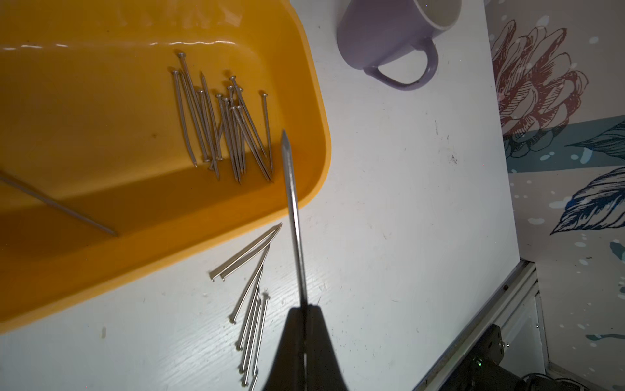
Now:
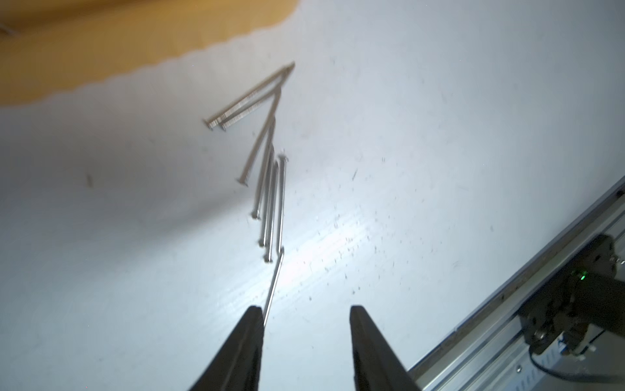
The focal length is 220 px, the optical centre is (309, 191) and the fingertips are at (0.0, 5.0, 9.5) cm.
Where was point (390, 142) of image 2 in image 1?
[346, 273]
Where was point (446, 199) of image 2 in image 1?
[384, 311]
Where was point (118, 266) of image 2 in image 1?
out of view
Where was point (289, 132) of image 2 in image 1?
[272, 274]
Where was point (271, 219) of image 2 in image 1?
[251, 347]
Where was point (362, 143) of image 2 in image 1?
[326, 276]
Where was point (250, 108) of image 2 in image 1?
[245, 260]
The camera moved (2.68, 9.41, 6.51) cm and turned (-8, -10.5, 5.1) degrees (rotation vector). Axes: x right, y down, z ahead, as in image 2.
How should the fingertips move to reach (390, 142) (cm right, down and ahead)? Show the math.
Match in image 1: (346, 273)
Lens distortion: small, but non-square pixels can throw off triangulation
Depth by eye ≈ 20.6 cm
Right of the camera ≈ 7.6 cm
Down from the camera ≈ -4.3 cm
From the fingertips = (right, down, depth) - fingertips = (7.6, -4.3, 20.6) - (0.0, 5.0, 9.5) = (7.6, -9.3, 11.1) cm
Would closing now pinch that exact spot? no
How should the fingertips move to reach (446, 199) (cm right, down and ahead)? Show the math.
Match in image 1: (384, 311)
Lens distortion: small, but non-square pixels can throw off triangulation
Depth by eye ≈ 23.3 cm
Right of the camera = (x - centre x) × depth / focal length = (446 - 309) × 23.3 / 220 = 14.5 cm
Down from the camera = (y - centre y) × depth / focal length = (199 - 191) × 23.3 / 220 = 0.8 cm
From the fingertips = (right, down, depth) - fingertips = (14.5, 0.8, 23.3) - (0.0, 5.0, 9.5) = (14.5, -4.2, 13.8) cm
Would closing now pinch that exact spot? no
